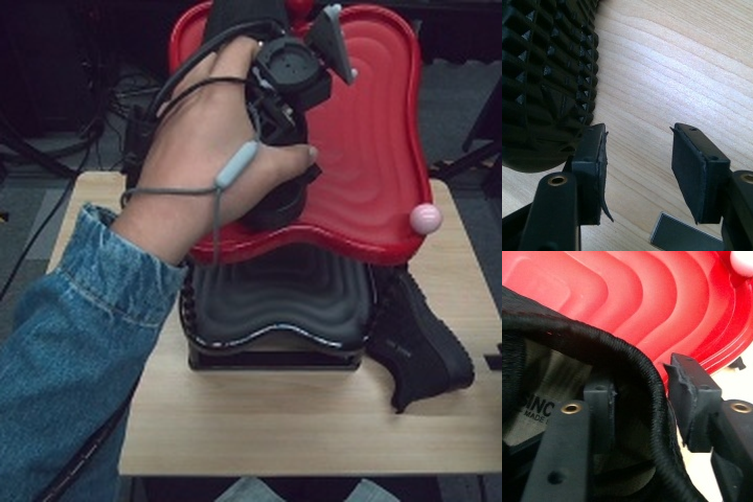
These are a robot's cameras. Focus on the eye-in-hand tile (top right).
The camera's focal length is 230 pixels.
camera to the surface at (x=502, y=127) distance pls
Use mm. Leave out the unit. 90
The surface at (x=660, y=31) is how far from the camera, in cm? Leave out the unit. 18.1
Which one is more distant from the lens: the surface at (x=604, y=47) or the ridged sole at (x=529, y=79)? surface at (x=604, y=47)
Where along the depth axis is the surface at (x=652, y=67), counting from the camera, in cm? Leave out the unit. 17.5
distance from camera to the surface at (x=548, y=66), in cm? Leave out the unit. 11.3
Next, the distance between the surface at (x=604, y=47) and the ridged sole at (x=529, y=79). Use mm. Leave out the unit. 92
